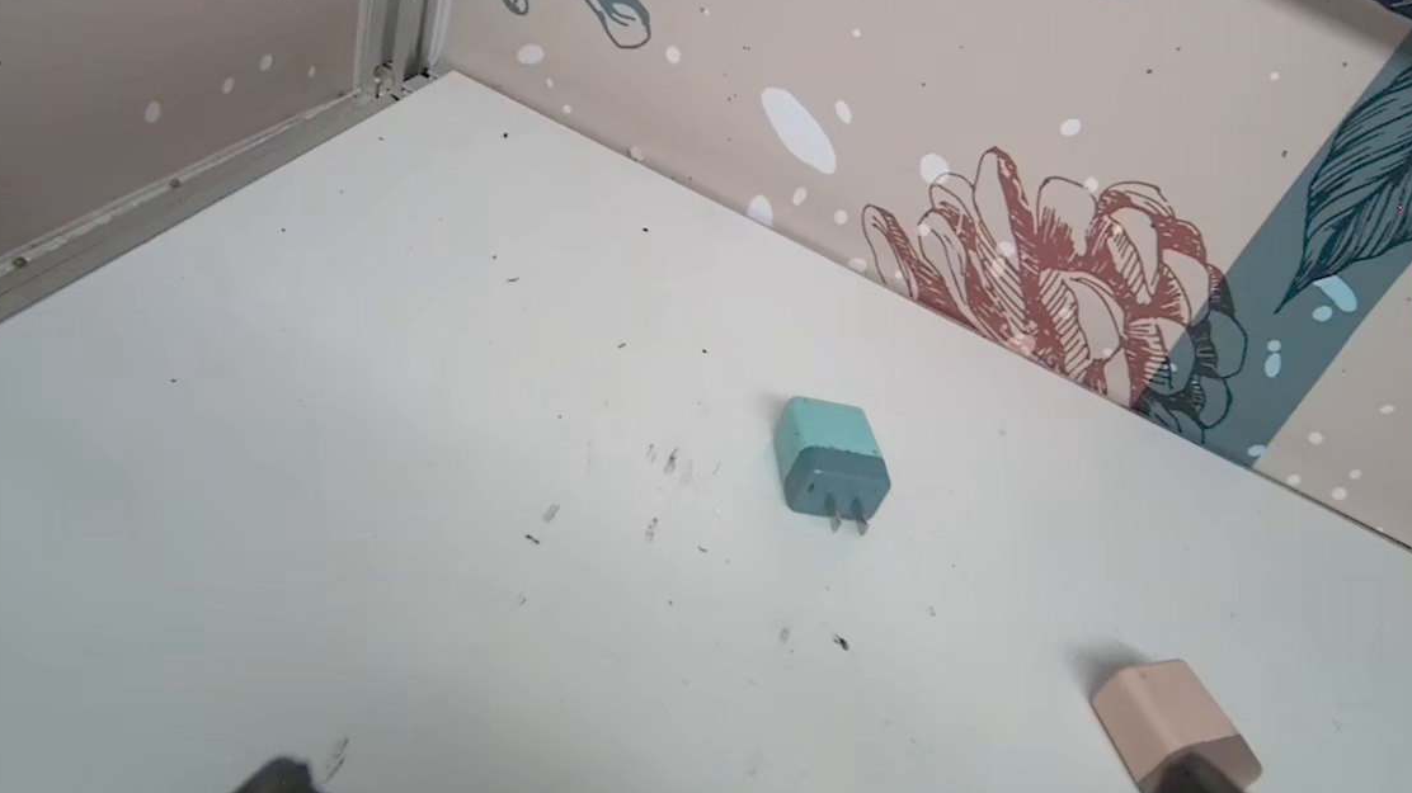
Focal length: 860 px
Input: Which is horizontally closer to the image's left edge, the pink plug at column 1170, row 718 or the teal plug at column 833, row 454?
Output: the teal plug
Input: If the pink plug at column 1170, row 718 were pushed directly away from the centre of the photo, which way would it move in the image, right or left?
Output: right
